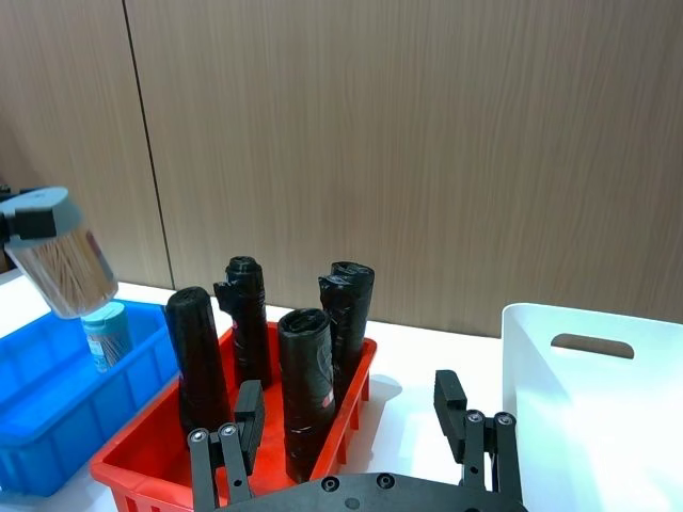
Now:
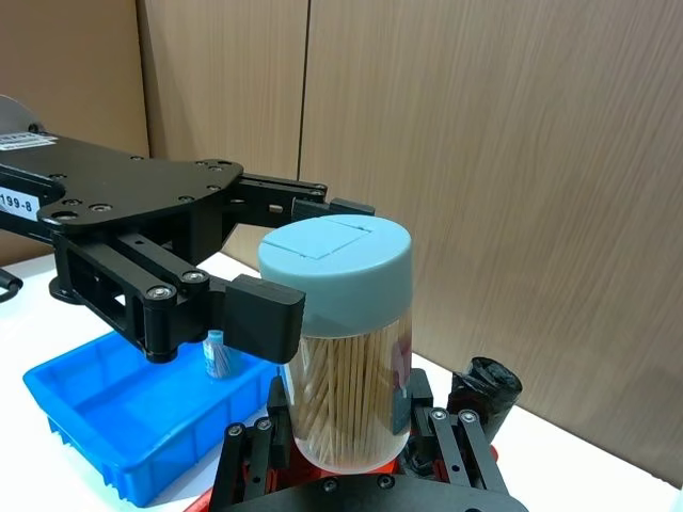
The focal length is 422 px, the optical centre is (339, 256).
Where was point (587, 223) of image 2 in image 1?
[400, 150]
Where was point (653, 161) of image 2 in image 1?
[429, 90]
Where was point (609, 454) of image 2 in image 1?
[471, 336]
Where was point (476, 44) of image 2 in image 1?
[280, 24]
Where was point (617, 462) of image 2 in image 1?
[477, 339]
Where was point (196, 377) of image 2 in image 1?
[89, 379]
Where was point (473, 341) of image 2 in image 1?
hidden
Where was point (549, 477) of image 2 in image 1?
[428, 363]
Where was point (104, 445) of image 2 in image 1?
out of view
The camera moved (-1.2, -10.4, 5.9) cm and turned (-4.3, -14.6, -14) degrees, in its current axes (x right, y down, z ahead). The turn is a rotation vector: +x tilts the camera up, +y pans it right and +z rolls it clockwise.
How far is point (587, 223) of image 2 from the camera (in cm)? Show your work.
Match in image 1: (400, 150)
Lens distortion: small
Corrected for the turn = (400, 150) rotated by (4.3, 14.6, 14) degrees = (550, 139)
Shift in y = 139 − 223 = -84 px
Pixels from centre = 139 − 256 = -117 px
Depth = (focal length × move down − pixels from centre × move ahead) ÷ shift = (422 × (-10.4) − (-117) × 5.9) ÷ (-84) = (-4388.8 − (-690.3)) ÷ (-84) = -3698.5 ÷ (-84) = 44.0 cm
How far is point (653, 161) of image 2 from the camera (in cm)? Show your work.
Match in image 1: (429, 90)
Lens distortion: small
Corrected for the turn = (429, 90) rotated by (4.3, 14.6, 14) degrees = (604, 77)
Shift in y = 77 − 161 = -84 px
Pixels from centre = 77 − 256 = -179 px
Depth = (focal length × move down − pixels from centre × move ahead) ÷ shift = (422 × (-10.4) − (-179) × 5.9) ÷ (-84) = (-4388.8 − (-1056.1)) ÷ (-84) = -3332.7 ÷ (-84) = 39.7 cm
